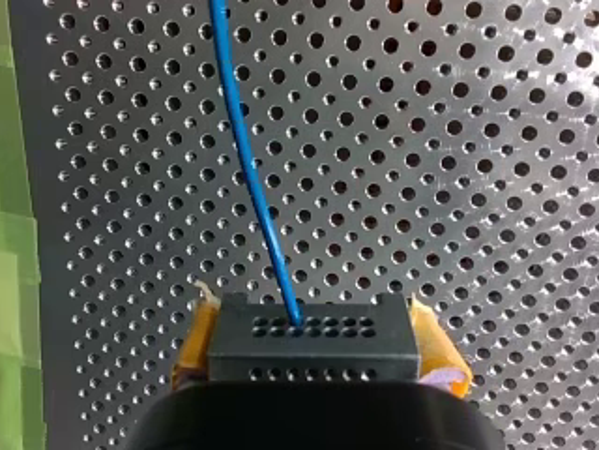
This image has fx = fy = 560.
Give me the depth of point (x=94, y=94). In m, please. Roughly 0.333 metres.
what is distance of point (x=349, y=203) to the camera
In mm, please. 336 millimetres.
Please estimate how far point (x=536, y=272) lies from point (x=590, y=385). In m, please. That's roughly 0.087 metres.
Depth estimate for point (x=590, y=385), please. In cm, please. Approximately 35.7 centimetres.
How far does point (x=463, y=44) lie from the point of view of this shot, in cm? It's about 30.2 centimetres away.
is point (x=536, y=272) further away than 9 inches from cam yes
